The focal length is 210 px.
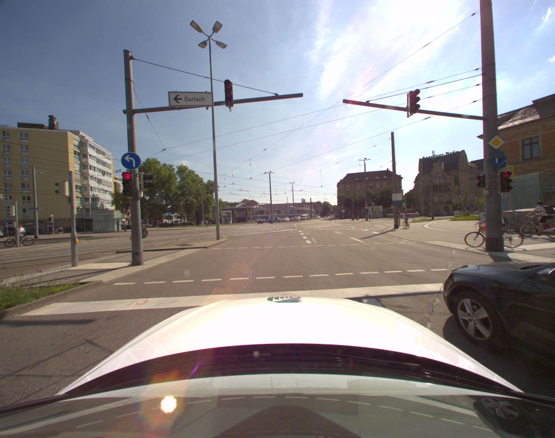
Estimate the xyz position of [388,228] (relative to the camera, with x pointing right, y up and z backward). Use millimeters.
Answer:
(12076, -1166, -23347)

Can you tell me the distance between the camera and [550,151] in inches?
874

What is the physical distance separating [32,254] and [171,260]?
1020 cm

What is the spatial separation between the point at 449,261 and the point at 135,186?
7150 cm

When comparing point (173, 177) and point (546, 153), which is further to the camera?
point (173, 177)

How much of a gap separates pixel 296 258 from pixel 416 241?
893 cm

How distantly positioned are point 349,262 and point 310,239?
26.2 ft

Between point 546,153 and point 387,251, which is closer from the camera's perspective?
point 387,251

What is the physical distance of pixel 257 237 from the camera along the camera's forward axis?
17.0 meters

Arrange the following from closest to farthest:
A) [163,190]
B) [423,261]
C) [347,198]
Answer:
[423,261]
[163,190]
[347,198]

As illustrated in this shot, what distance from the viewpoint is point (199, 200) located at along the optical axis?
66.1 m

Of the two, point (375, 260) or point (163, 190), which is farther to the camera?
point (163, 190)

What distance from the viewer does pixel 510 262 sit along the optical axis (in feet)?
7.98

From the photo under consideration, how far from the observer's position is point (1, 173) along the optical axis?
4388 centimetres

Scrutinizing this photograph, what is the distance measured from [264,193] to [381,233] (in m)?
19.1

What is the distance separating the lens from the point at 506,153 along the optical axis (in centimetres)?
2509

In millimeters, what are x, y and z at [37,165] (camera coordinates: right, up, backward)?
(-53338, 11267, -45441)

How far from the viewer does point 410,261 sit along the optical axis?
7.02 metres

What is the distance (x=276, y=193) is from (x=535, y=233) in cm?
2922

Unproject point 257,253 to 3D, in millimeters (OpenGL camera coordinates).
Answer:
(-1078, -1556, -9157)

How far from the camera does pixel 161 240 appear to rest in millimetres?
17544

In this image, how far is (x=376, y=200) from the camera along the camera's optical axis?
78.2 meters

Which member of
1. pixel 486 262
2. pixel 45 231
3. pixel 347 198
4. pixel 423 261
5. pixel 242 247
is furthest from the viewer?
pixel 347 198
